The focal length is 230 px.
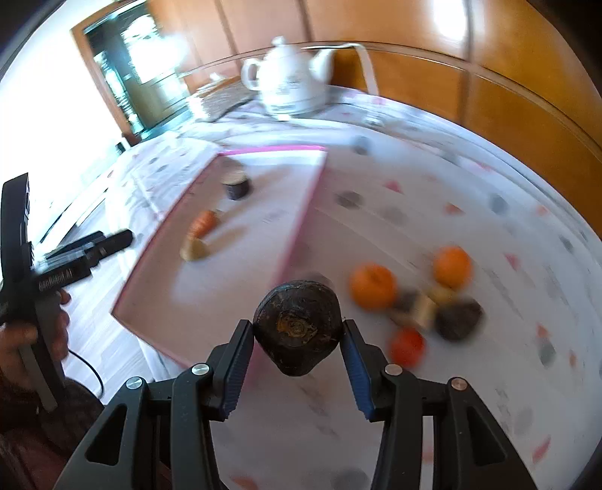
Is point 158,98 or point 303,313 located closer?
point 303,313

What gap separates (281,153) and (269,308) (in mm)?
274

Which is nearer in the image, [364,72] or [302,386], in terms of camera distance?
[302,386]

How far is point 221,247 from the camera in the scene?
0.853 feet

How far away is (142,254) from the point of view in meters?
0.25

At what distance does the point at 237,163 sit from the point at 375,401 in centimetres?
37.4

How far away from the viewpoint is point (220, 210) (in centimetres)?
29.7

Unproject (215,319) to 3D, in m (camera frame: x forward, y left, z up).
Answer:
(0.211, 0.078, -0.055)

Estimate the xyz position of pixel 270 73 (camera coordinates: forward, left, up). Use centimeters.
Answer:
(35.9, 5.3, 39.3)

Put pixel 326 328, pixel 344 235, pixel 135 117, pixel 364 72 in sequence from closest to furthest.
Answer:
pixel 326 328
pixel 344 235
pixel 364 72
pixel 135 117

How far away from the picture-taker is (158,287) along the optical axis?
0.813ft

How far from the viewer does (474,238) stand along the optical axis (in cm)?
21.3

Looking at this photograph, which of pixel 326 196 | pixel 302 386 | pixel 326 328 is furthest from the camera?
pixel 326 196

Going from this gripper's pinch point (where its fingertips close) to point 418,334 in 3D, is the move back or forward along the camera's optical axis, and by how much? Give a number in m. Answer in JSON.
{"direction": "forward", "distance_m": 0.028}

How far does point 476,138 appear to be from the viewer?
272mm

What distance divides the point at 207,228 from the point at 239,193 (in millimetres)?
64

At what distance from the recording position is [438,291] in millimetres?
172

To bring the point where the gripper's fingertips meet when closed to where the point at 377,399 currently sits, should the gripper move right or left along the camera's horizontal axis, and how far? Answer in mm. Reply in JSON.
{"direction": "right", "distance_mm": 26}

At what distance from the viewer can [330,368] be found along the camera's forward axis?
6.81 inches

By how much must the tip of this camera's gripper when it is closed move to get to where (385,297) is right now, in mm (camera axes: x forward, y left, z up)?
(42, -69, 10)

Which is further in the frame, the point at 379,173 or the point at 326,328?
the point at 379,173

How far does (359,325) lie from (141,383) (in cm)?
16.9

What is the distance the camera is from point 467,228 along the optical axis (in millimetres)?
221

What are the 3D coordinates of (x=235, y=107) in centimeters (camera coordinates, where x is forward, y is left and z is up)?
(57.9, 18.6, 47.8)

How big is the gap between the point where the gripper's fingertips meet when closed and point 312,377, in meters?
0.07

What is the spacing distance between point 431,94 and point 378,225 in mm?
333

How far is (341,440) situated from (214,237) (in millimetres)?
253
